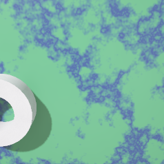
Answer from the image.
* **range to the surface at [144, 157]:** 20.0 cm
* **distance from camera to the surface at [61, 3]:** 16.4 cm
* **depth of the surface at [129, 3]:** 16.5 cm
